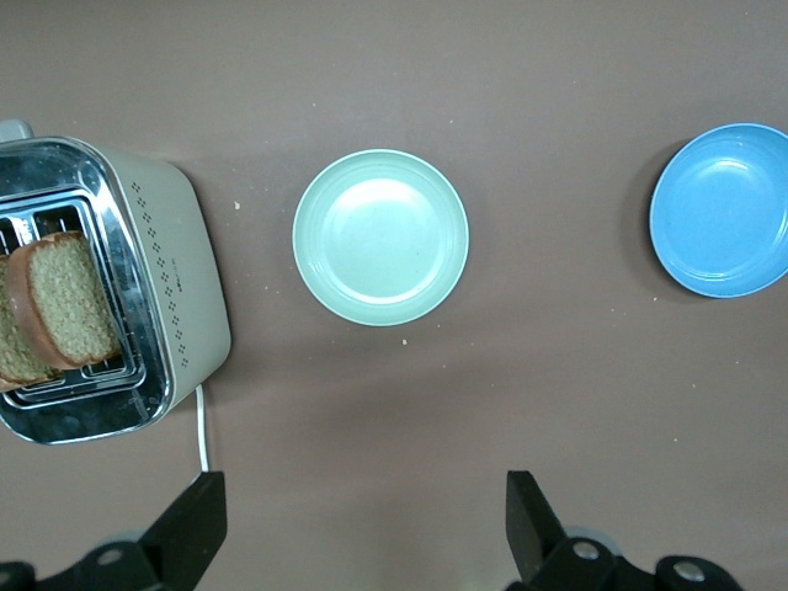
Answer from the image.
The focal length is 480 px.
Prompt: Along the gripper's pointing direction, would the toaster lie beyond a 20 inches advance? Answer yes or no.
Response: No

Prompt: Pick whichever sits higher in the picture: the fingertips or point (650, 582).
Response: The fingertips

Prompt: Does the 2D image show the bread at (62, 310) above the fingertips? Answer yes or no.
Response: Yes

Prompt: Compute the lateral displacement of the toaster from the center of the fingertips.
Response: 8.3 inches to the left

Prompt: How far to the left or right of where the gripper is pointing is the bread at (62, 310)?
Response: 9.7 inches to the left

